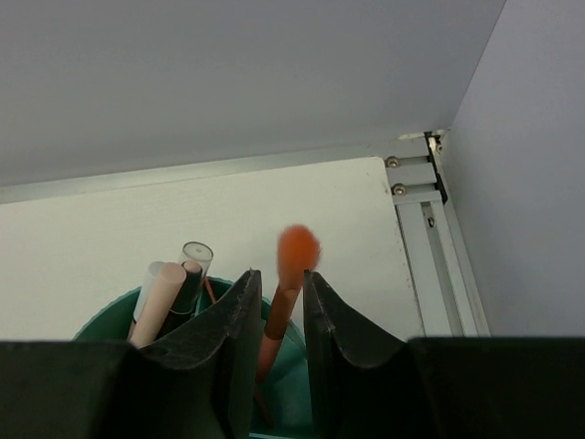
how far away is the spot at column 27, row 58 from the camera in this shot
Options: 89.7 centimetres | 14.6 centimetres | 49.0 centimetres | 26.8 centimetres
26.8 centimetres

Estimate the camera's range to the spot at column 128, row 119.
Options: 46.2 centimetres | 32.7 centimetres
32.7 centimetres

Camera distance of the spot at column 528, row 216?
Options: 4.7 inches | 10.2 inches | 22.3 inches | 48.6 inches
10.2 inches

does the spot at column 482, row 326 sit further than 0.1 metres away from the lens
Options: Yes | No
Yes

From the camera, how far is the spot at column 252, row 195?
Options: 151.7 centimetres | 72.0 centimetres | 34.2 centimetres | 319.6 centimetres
34.2 centimetres

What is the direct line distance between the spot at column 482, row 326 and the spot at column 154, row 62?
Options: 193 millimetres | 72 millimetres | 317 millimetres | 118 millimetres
317 millimetres

